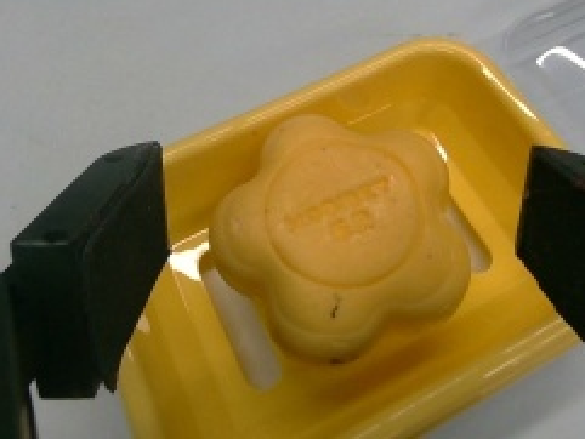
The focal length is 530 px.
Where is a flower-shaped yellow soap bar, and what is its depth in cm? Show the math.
Location: (336, 236)
Edges: (226, 281), (448, 182)
Apparent size = √((448 - 226)² + (281 - 182)²) = 243 px
Physical size ≈ 6.0 cm
Distance from the camera = focal length · physical size / apparent size = 530 · 6.0 / 243 = 13.1 cm
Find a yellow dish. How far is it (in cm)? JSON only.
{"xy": [428, 88], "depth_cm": 16.8}
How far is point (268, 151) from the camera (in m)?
0.14
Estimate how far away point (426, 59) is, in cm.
16.1
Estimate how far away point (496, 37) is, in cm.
20.6
